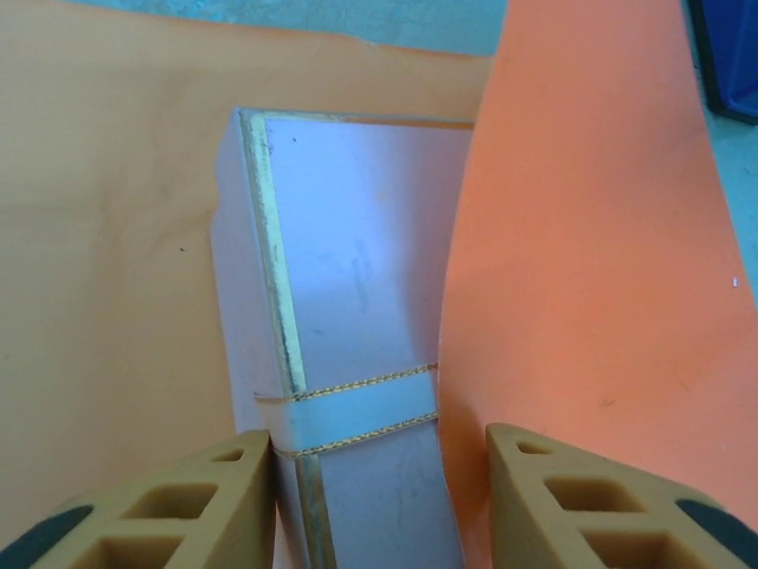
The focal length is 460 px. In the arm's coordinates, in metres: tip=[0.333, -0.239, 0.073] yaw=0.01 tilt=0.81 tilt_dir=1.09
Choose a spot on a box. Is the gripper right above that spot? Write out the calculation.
Box: at (333, 228)
Spot straight below the gripper: (378, 450)
Gap right in the image: about -0.018 m
Gap up in the image: about 0.039 m
Image right, in the arm's axes = (cos(yaw), sin(yaw)) = (cos(0.01), sin(0.01)) = (1.000, 0.010)
Image up, in the arm's axes = (-sin(yaw), cos(yaw)) = (-0.010, 1.000)
Move = gap right * image right + gap up * image up = -0.018 * (1.000, 0.010) + 0.039 * (-0.010, 1.000) = (-0.018, 0.039) m
New position = tip + move = (0.333, -0.239) + (-0.018, 0.039) = (0.315, -0.200) m
Distance to move = sqrt((-0.018)^2 + 0.039^2) = 0.043 m
Lined up (within 0.02 m)? 0.043 >= 0.02, so no
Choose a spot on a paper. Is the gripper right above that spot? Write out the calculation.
Paper: at (116, 101)
Spot straight below the gripper: (378, 450)
Gap right in the image: about -0.061 m
Gap up in the image: about 0.097 m
Image right, in the arm's axes = (cos(yaw), sin(yaw)) = (cos(0.01), sin(0.01)) = (1.000, 0.010)
Image up, in the arm's axes = (-sin(yaw), cos(yaw)) = (-0.010, 1.000)
Move = gap right * image right + gap up * image up = -0.061 * (1.000, 0.010) + 0.097 * (-0.010, 1.000) = (-0.062, 0.096) m
New position = tip + move = (0.333, -0.239) + (-0.062, 0.096) = (0.271, -0.143) m
Distance to move = sqrt((-0.062)^2 + 0.096^2) = 0.114 m
Lined up (within 0.02 m)? 0.114 >= 0.02, so no
